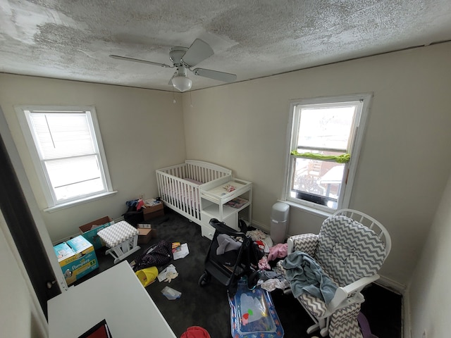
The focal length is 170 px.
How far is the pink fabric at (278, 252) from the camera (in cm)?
220.1
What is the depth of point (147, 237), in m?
2.600
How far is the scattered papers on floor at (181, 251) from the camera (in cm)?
240.4
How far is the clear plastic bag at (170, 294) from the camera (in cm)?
184.8
